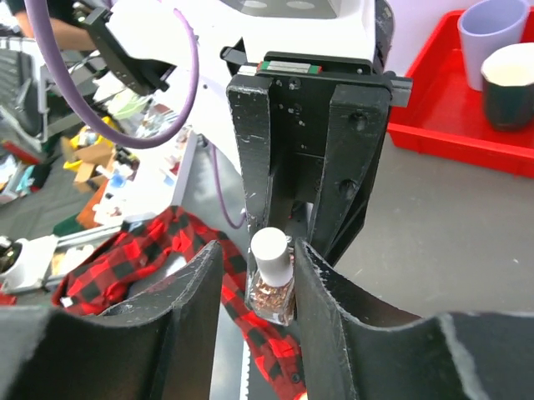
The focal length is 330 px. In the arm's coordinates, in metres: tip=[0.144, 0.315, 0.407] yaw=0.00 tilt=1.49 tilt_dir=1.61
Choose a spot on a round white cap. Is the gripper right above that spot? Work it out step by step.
Round white cap: at (269, 249)
Where the gripper would land: (258, 247)
Gap right in the image ≈ 0.010 m
Gap up in the image ≈ -0.008 m
Image right, in the arm's axes = (cos(yaw), sin(yaw)) = (cos(0.00), sin(0.00)) = (1.000, 0.000)
Image up, in the arm's axes = (-sin(yaw), cos(yaw)) = (0.000, 1.000)
Move = gap right · image right + gap up · image up = 0.010 · (1.000, 0.000) + (-0.008) · (0.000, 1.000) = (0.010, -0.008) m
New position = tip + move = (0.144, 0.315) + (0.010, -0.008) = (0.154, 0.307) m
Distance to move = √(0.010² + (-0.008)²) = 0.013 m
Lined up (within 0.02 m)? 0.013 < 0.02, so yes
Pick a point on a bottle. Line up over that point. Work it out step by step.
Bottle: at (271, 293)
Where the gripper would land: (258, 247)
Gap right in the image ≈ -0.005 m, after correcting for the viewing angle (in raw pixels, the point is right of the landing spot)
Gap up in the image ≈ -0.014 m
Image right, in the arm's axes = (cos(yaw), sin(yaw)) = (cos(0.00), sin(0.00)) = (1.000, 0.000)
Image up, in the arm's axes = (-sin(yaw), cos(yaw)) = (0.000, 1.000)
Move = gap right · image right + gap up · image up = -0.005 · (1.000, 0.000) + (-0.014) · (0.000, 1.000) = (-0.005, -0.014) m
New position = tip + move = (0.144, 0.315) + (-0.005, -0.014) = (0.139, 0.301) m
Distance to move = √((-0.005)² + (-0.014)²) = 0.015 m
Already lined up (within 0.02 m)? 0.015 < 0.02, so yes
